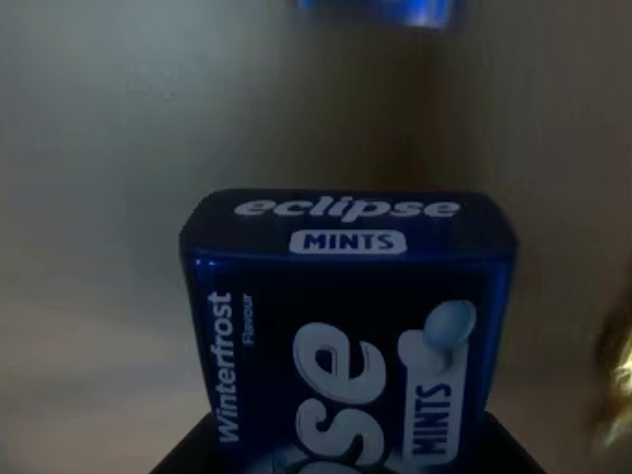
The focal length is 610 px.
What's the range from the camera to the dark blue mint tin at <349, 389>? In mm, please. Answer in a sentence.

Seen from the camera, the dark blue mint tin at <349, 389> lies at a depth of 70 millimetres.

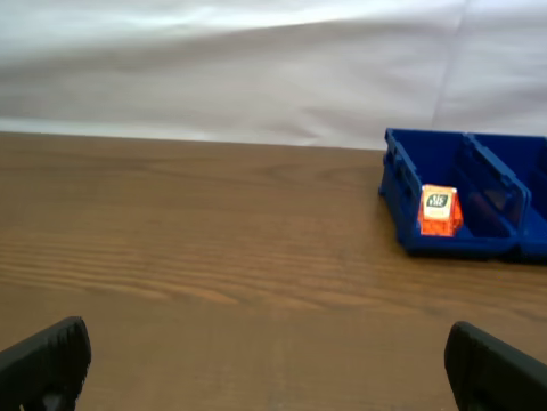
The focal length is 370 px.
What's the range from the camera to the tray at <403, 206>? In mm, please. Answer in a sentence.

Seen from the camera, the tray at <403, 206> lies at a depth of 392 millimetres.

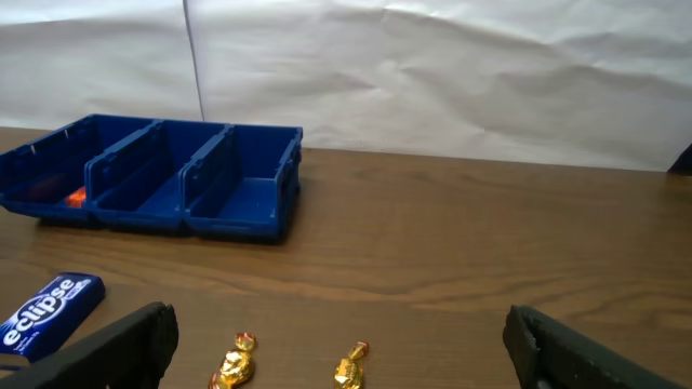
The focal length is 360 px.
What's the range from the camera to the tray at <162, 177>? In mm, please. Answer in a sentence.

Seen from the camera, the tray at <162, 177> lies at a depth of 481 millimetres.

